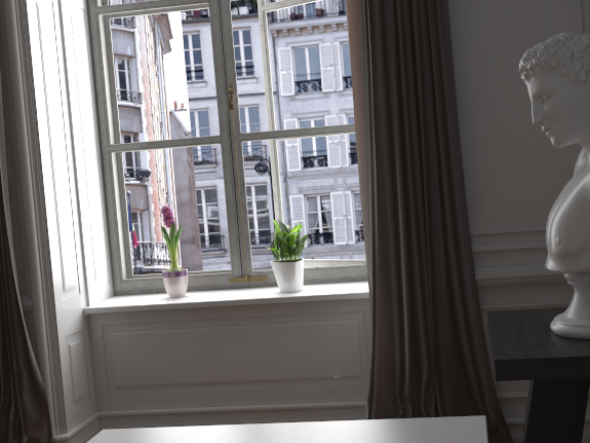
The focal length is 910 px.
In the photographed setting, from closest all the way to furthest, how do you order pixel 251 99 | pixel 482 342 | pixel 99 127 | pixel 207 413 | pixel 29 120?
1. pixel 482 342
2. pixel 29 120
3. pixel 207 413
4. pixel 99 127
5. pixel 251 99

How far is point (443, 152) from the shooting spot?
3.78 m

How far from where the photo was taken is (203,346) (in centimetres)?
456

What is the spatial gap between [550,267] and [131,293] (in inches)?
109

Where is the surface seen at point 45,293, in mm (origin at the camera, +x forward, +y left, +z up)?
(4286, 1162, -334)

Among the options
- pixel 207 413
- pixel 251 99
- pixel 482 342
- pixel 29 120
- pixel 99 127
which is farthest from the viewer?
pixel 251 99

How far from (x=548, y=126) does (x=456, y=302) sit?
130 cm

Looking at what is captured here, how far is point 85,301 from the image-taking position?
463 cm

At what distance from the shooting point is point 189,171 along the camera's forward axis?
25.3 feet

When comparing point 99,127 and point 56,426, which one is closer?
point 56,426

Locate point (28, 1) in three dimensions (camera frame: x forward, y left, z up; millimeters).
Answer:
(4220, 1233, 1016)

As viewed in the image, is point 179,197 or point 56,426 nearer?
point 56,426

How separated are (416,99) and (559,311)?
3.83 ft

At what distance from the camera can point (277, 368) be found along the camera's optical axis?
450 cm

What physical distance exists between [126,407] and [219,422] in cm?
49

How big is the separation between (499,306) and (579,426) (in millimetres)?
1132

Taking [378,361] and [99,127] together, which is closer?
[378,361]

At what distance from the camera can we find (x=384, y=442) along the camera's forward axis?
1895mm

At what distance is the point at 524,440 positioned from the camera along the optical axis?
2.85 meters

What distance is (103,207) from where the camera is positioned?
4897 mm

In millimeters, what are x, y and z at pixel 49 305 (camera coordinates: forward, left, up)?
(4294, 1145, -392)

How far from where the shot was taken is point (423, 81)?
376 cm

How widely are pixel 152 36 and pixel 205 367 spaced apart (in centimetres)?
388
